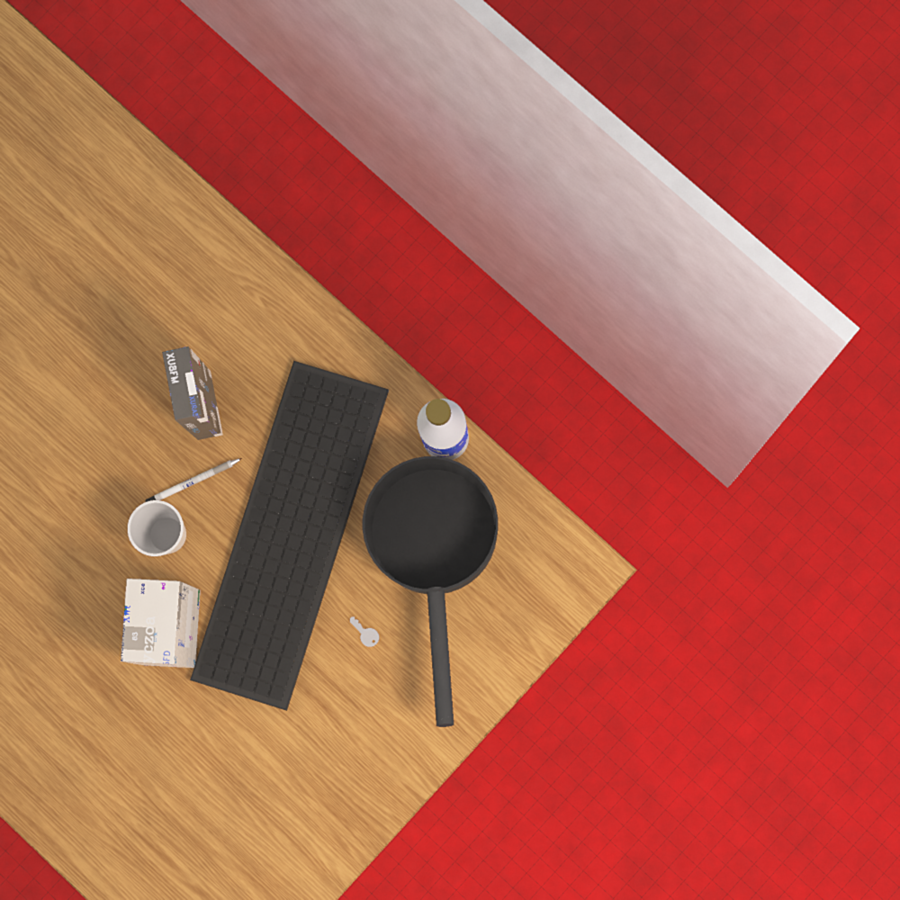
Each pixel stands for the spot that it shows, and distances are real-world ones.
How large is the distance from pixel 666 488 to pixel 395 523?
83.1 centimetres

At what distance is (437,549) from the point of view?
268.5 centimetres

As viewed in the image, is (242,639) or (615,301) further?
(615,301)

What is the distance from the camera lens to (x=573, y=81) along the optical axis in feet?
7.124

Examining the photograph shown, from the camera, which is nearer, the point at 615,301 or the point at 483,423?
the point at 615,301

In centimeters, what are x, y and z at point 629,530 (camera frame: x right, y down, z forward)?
(29.3, 13.1, 339.9)

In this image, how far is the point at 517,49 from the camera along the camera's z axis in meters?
2.178

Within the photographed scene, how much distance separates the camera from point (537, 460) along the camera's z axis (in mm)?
3420

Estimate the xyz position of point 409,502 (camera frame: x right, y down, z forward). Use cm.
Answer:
(-5.3, 6.8, 269.5)

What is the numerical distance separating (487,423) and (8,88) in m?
1.013

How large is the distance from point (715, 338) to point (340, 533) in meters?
0.541

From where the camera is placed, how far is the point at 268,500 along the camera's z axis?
2692mm

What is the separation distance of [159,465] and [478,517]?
42.1 cm

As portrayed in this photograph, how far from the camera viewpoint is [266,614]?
266.9 centimetres

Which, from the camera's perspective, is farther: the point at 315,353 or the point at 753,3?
the point at 753,3

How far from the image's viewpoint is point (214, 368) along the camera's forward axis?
8.963 feet

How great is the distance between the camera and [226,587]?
267.9cm
